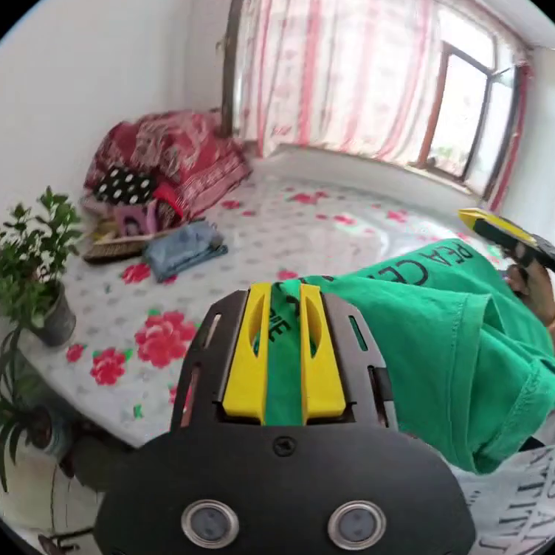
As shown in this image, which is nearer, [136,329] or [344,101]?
[136,329]

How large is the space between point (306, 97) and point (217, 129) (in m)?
0.86

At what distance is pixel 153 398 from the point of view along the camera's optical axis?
46.8cm

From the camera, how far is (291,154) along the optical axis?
1827mm

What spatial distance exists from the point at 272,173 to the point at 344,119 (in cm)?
90.2

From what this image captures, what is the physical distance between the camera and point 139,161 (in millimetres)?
980

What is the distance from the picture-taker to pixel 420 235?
1.41 m

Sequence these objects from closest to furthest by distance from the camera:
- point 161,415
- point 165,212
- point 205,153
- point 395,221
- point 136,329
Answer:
1. point 161,415
2. point 136,329
3. point 165,212
4. point 205,153
5. point 395,221

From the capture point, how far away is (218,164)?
59.76 inches

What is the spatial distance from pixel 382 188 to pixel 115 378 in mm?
2458

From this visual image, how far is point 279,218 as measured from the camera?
53.56 inches

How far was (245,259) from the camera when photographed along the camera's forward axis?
993mm

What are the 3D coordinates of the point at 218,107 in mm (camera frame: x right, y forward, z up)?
(-527, 1416, 1474)

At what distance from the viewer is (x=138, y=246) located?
3.107 feet

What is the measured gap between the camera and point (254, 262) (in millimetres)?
979

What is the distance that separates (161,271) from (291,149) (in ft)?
5.48

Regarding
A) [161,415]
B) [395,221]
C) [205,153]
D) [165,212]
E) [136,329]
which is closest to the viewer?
[161,415]

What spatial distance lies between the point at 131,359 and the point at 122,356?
1.49 inches

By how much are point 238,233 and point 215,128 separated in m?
1.04

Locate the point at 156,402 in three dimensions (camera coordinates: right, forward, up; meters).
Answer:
(-0.347, 0.462, -0.345)

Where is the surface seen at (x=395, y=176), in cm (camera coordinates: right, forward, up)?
(118.0, 175.8, 104.5)

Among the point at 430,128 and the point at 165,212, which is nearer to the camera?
the point at 165,212

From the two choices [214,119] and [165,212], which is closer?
[165,212]
